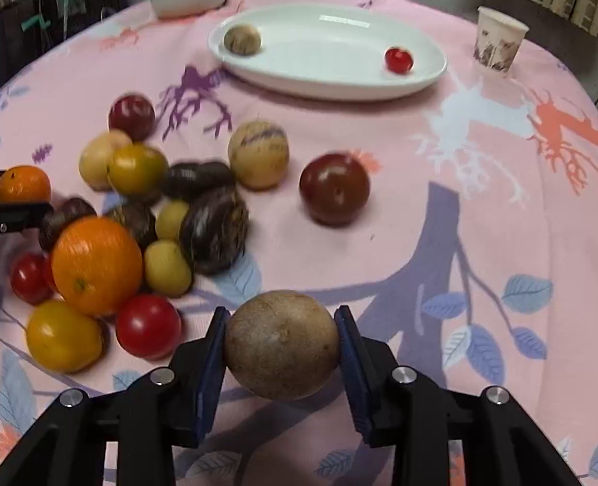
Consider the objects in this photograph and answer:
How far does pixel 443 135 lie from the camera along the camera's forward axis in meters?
0.238

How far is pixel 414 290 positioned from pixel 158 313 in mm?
128

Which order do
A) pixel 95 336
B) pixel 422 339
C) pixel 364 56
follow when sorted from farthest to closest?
1. pixel 364 56
2. pixel 422 339
3. pixel 95 336

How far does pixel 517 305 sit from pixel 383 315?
8.5 centimetres

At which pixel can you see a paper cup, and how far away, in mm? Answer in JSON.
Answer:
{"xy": [500, 41], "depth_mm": 281}

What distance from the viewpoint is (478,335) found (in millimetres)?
148

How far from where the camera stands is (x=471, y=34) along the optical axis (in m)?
0.392

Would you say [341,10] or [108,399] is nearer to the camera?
[108,399]

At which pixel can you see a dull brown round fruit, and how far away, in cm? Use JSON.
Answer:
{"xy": [281, 344], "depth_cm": 9.9}

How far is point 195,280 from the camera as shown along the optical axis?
16.5cm

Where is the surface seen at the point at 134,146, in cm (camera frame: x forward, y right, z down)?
(17.4, -10.2, -6.0)

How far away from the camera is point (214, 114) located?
0.233 metres

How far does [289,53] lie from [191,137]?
0.564ft

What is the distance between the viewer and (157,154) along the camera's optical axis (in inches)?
7.07

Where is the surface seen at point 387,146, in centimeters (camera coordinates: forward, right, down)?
(22.7, 6.7, -7.2)

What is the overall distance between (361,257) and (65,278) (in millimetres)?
150

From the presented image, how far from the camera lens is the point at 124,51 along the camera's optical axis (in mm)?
335

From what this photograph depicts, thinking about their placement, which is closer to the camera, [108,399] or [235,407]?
[108,399]

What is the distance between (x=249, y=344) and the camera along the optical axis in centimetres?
10.0
